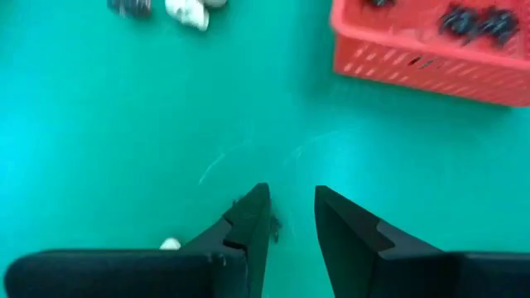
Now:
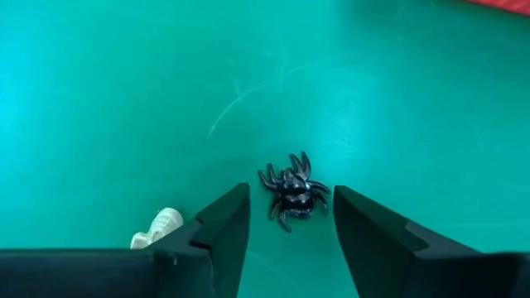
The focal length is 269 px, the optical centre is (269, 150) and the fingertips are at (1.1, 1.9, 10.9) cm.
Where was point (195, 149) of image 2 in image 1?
[191, 193]
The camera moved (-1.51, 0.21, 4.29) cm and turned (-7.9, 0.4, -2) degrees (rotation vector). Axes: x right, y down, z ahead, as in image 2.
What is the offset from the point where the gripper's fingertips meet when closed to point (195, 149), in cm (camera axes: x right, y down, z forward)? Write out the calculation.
Same point in image 1: (191, 193)
Lens distortion: small
Corrected for the turn = (191, 193) rotated by (7.9, -0.4, 2) degrees = (189, 153)
Shift in x = 189 − 195 = -6 px, too small to triangulate
Estimated depth ≈ 11.1 cm
Right of the camera = (x − centre x) × depth / focal length = (195 − 269) × 11.1 / 269 = -3.1 cm
Down from the camera = (y − centre y) × depth / focal length = (149 − 150) × 11.1 / 269 = 0.0 cm
Offset = (right, down, depth) − fingertips = (-3.1, 0.0, 11.1) − (1.1, 1.9, 10.9) = (-4.2, -1.9, 0.2) cm
Would closing now pinch that exact spot? maybe
